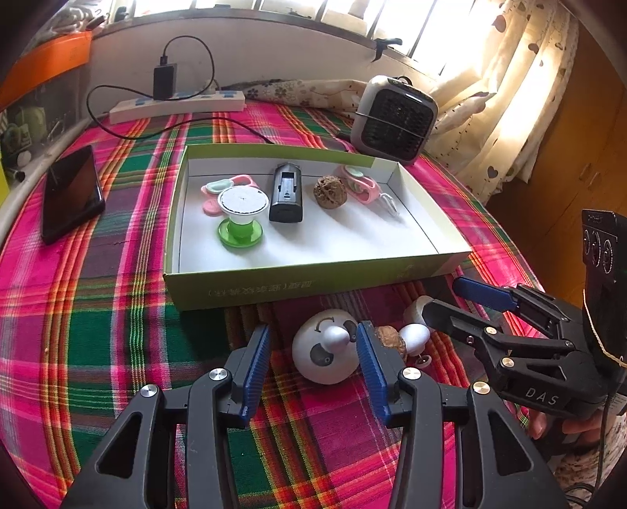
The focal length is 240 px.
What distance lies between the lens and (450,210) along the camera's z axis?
0.315 metres

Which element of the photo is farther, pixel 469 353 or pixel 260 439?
pixel 469 353

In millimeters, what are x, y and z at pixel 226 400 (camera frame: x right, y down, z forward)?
(-29, 45, 68)

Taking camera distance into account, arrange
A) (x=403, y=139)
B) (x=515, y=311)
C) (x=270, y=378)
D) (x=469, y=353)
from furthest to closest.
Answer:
1. (x=403, y=139)
2. (x=469, y=353)
3. (x=515, y=311)
4. (x=270, y=378)

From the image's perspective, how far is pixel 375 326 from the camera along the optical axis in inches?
6.22

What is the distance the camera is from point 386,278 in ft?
0.556

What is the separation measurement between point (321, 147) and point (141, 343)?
31.9 cm

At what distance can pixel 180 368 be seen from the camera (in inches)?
4.23

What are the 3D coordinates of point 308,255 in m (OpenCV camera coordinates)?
(-0.003, -0.008, 0.179)

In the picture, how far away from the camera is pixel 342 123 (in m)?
0.439

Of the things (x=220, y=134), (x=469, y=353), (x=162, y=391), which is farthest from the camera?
(x=220, y=134)

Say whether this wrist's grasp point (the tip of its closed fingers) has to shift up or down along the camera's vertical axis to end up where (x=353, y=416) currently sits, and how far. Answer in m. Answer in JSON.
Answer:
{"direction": "down", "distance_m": 0.050}

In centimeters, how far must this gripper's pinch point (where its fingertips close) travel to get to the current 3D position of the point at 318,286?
2.8

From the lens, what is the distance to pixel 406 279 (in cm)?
18.6

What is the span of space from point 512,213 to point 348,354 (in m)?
1.080

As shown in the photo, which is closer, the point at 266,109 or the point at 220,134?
the point at 220,134

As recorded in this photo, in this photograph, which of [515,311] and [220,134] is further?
[220,134]

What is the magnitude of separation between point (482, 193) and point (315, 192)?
908mm

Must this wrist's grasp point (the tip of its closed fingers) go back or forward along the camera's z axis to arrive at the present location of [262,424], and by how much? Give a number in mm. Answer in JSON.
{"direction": "back", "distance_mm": 28}

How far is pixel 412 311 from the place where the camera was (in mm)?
157

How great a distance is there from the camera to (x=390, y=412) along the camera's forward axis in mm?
63

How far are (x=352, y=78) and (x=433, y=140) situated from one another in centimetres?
38.4

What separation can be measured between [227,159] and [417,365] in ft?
0.760

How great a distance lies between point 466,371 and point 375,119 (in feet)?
1.076

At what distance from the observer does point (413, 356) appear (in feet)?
0.477

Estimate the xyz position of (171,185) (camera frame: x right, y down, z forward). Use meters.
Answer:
(-0.132, -0.076, 0.188)

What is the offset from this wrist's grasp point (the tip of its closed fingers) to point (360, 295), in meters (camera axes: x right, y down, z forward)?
(0.034, -0.014, 0.040)
